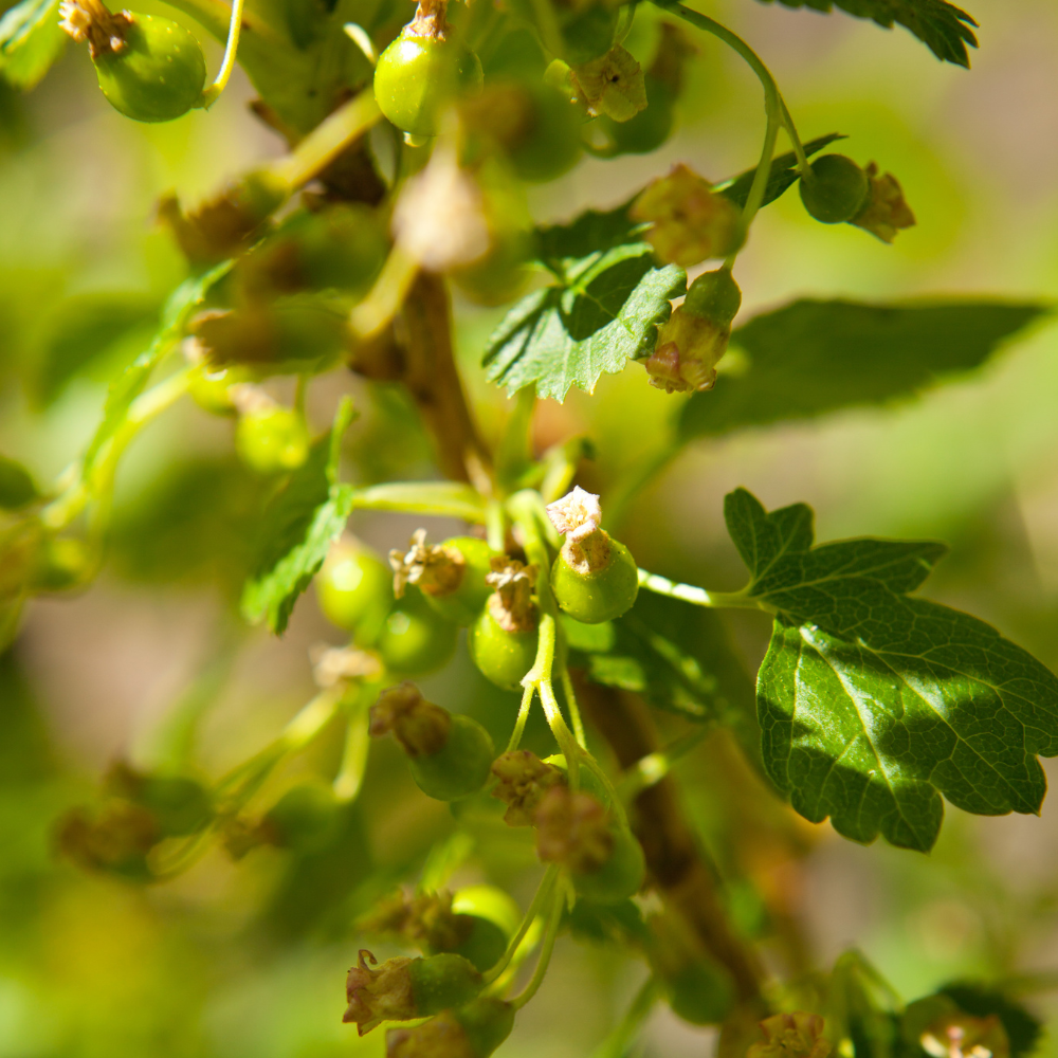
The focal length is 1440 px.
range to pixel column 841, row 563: 9 cm
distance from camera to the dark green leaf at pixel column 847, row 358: 11 cm
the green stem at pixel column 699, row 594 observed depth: 8 cm
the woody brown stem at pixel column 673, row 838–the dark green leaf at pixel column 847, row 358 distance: 4 cm
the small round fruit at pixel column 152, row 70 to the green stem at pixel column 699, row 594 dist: 4 cm
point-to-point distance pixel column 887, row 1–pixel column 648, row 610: 4 cm
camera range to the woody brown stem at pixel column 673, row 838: 10 cm
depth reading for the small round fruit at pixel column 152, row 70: 8 cm
